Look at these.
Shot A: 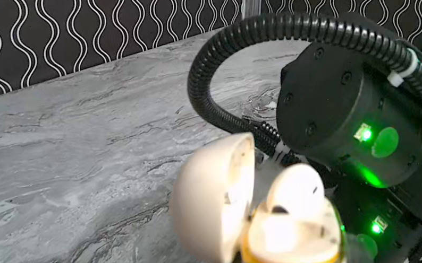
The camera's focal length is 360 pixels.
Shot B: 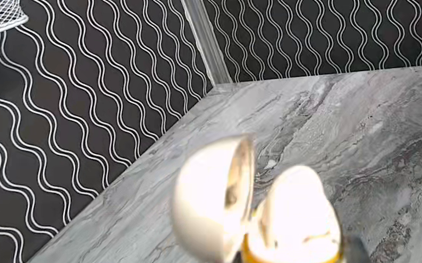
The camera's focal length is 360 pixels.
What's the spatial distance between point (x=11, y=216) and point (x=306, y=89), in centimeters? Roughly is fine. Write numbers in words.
Fifty-four centimetres
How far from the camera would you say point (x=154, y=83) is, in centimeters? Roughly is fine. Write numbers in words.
Eighty-seven centimetres
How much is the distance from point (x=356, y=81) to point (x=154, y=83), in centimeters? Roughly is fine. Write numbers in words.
Forty-six centimetres
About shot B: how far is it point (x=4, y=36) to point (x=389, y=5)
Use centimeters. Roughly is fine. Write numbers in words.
Sixty-nine centimetres
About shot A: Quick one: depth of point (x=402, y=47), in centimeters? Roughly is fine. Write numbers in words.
Thirteen centimetres
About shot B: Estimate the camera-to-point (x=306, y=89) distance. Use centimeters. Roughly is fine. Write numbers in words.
Seventy-five centimetres
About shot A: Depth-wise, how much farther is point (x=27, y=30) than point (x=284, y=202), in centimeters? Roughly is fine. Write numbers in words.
Fifty-six centimetres
